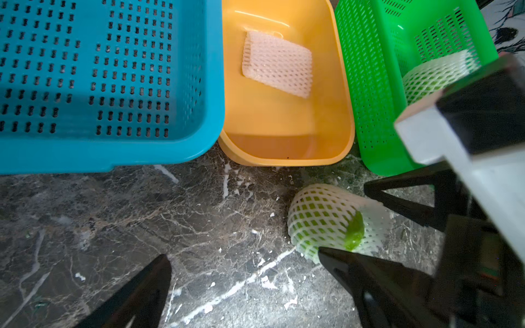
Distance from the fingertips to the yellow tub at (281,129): 0.186 meters.
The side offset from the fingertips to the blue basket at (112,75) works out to 0.160 meters left.
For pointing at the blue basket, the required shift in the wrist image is up.
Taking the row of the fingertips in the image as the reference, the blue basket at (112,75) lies above it.
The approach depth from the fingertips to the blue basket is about 0.157 meters.
